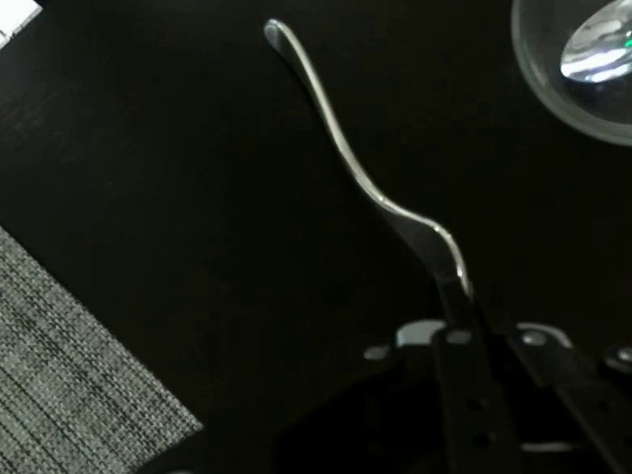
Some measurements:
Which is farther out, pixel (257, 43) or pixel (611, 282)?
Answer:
Pixel (257, 43)
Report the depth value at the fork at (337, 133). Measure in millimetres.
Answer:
Roughly 235 mm
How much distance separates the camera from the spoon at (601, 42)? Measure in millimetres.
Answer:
Roughly 209 mm
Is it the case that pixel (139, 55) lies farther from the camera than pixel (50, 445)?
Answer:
Yes
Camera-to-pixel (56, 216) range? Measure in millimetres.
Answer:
Roughly 250 mm
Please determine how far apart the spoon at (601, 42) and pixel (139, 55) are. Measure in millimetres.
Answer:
Roughly 189 mm
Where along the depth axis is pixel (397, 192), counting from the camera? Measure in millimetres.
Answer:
Roughly 227 mm
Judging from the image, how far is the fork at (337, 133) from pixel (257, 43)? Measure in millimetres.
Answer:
Roughly 58 mm
